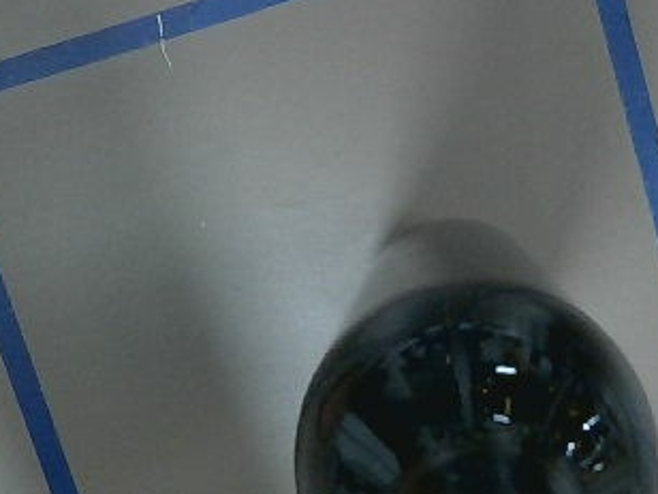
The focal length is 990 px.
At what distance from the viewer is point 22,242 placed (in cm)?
36.6

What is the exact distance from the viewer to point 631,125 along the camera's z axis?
342mm

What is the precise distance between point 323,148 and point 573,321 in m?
0.178

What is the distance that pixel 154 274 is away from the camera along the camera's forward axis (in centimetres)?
36.4

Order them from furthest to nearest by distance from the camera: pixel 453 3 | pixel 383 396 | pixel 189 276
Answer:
pixel 189 276
pixel 453 3
pixel 383 396

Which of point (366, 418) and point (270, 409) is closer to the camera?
point (366, 418)

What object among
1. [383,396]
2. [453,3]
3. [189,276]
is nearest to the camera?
[383,396]

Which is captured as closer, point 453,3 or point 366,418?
point 366,418

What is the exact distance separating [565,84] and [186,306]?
157mm

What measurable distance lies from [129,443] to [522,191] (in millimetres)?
172

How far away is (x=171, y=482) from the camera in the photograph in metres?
0.376

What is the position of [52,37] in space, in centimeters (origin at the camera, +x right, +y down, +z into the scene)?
(-9.6, -7.3, 35.4)

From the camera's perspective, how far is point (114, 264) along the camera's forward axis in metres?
0.365

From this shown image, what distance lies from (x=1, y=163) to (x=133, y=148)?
0.155 ft

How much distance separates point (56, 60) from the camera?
0.355 metres

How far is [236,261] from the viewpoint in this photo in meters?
0.361

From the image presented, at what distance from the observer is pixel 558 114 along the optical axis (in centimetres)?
34.4

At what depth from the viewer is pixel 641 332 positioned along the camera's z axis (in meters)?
0.353

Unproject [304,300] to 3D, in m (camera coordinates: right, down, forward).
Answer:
(-0.009, 0.019, 0.361)

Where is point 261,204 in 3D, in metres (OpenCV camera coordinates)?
(-0.024, -0.015, 0.357)

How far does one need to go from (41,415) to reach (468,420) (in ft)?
0.800

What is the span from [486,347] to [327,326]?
186 mm
